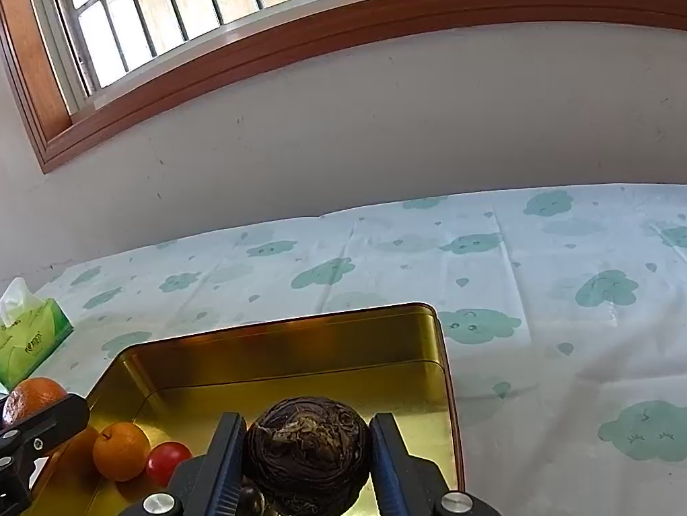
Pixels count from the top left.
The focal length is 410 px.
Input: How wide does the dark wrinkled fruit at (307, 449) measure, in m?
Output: 0.035 metres
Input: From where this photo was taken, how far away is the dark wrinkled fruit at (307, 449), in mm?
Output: 105 millimetres
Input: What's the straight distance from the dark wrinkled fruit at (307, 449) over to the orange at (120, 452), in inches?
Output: 7.5 inches
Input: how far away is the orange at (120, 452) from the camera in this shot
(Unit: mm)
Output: 241 millimetres
